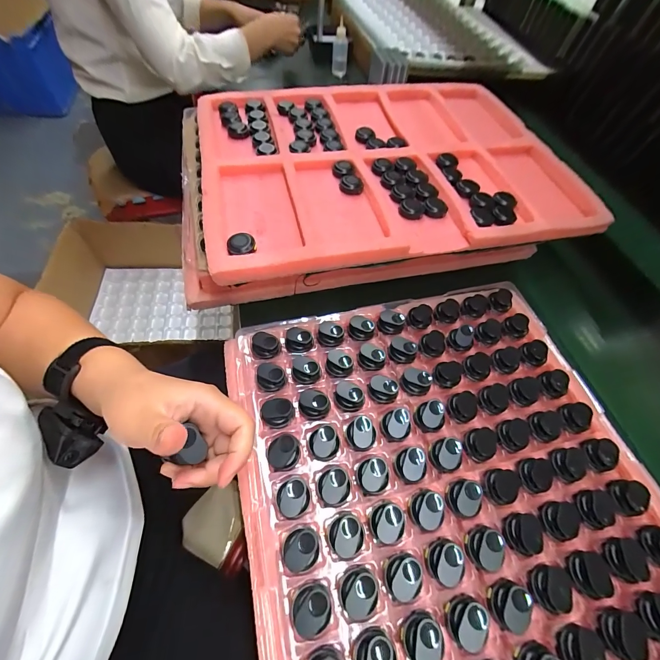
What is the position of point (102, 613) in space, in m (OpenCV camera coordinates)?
(-0.191, 0.238, 0.266)

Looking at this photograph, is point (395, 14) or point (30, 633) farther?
point (395, 14)

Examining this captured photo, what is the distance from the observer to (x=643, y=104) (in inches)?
23.88

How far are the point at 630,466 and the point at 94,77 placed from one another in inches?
42.67

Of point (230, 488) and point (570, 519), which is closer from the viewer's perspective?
point (570, 519)

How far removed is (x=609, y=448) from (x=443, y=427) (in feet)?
0.503

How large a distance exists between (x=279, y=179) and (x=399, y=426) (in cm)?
33.2

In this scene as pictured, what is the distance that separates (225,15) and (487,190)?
83.2 centimetres

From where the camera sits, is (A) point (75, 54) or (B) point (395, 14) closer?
(A) point (75, 54)

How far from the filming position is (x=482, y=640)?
0.724 ft

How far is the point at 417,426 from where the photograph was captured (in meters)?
0.310

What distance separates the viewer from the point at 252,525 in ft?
0.853

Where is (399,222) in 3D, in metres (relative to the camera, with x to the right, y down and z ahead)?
(0.084, -0.131, 0.385)

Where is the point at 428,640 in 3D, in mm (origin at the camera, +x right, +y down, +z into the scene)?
(68, 216, 220)

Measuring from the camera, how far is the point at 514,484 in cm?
28.5

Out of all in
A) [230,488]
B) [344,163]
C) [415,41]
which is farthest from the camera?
[415,41]

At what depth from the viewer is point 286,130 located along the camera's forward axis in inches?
18.24

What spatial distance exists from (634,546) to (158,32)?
0.948 metres

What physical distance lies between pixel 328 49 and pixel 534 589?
101.4 centimetres

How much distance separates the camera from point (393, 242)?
350mm

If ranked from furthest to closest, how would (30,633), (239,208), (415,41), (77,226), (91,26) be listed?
(77,226) > (415,41) > (91,26) > (239,208) > (30,633)

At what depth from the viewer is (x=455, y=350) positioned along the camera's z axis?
0.358m

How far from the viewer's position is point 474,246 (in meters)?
0.367
